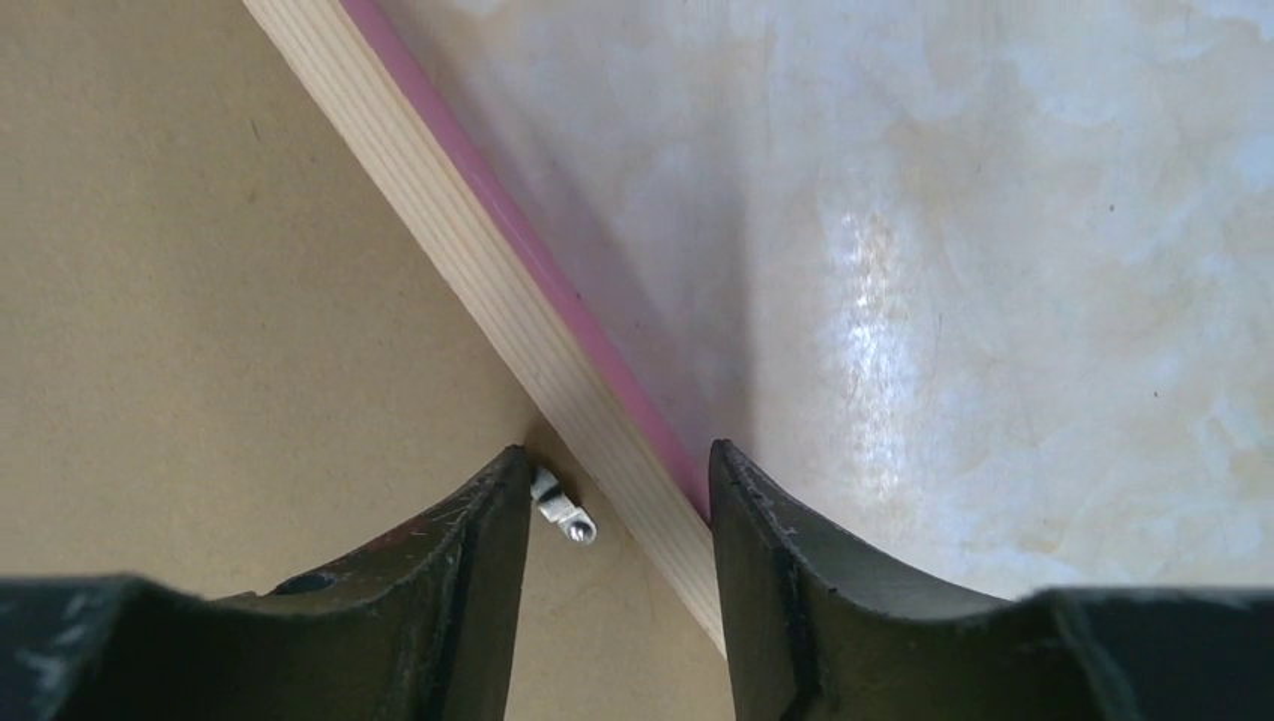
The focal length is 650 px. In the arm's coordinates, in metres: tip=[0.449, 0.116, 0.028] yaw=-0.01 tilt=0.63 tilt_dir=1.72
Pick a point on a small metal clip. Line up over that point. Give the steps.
Small metal clip: pixel (559, 509)
Spot straight below the gripper: (620, 454)
Error right in the image ≈ -0.015 m
Error up in the image ≈ -0.017 m
Image right, in the arm's axes = (cos(yaw), sin(yaw)) = (cos(-0.01), sin(-0.01)) = (1.000, -0.010)
Image up, in the arm's axes = (-sin(yaw), cos(yaw)) = (0.010, 1.000)
Move = error right × image right + error up × image up = -0.015 × (1.000, -0.010) + (-0.017) × (0.010, 1.000) = (-0.015, -0.017) m
New position = tip + move = (0.449, 0.116) + (-0.015, -0.017) = (0.434, 0.099) m
Length of the move = √((-0.015)² + (-0.017)²) = 0.023 m
Lined up before the move (within 0.02 m)? 0.023 ≥ 0.02, so no
